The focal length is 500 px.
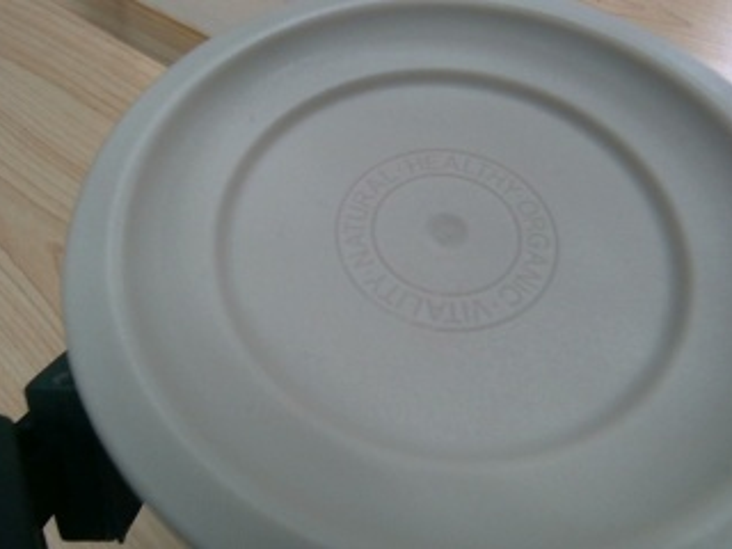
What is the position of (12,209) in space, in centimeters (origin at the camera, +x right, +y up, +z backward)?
(-13.6, 2.5, -19.1)

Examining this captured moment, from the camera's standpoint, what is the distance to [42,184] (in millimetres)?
197

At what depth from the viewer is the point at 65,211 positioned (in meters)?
0.190

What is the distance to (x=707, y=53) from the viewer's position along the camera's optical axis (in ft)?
0.774

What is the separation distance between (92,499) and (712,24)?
1.054ft

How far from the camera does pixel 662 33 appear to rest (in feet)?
0.807

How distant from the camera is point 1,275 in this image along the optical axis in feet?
0.572

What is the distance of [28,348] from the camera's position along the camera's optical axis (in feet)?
0.520

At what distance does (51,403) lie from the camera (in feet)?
0.206

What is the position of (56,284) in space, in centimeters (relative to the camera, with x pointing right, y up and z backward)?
(-10.7, -0.4, -17.2)

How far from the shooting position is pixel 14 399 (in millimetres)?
150

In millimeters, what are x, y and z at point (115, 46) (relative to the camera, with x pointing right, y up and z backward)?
(-126, 114, -248)

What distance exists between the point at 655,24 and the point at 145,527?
12.01 inches

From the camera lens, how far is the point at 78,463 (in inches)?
2.49
